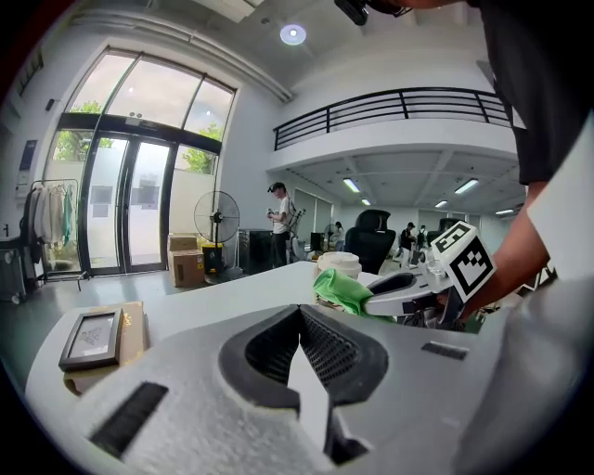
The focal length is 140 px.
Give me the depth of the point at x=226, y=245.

About 267 cm

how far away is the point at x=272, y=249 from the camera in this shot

About 294 cm

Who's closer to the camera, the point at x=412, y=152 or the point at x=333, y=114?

The point at x=412, y=152

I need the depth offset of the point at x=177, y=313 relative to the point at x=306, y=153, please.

About -247 cm

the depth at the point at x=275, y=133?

About 350 cm

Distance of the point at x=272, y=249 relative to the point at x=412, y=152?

About 358 cm

